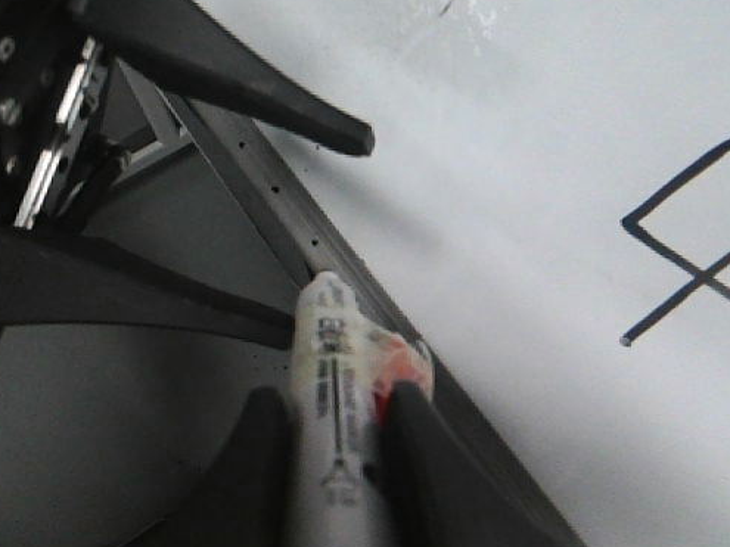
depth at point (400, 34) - 272 mm
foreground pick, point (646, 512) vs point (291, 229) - point (646, 512)
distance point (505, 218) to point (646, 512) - 100 mm
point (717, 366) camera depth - 211 mm
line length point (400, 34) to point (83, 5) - 139 mm
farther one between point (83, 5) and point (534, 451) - point (534, 451)
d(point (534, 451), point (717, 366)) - 65 mm
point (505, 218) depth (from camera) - 249 mm
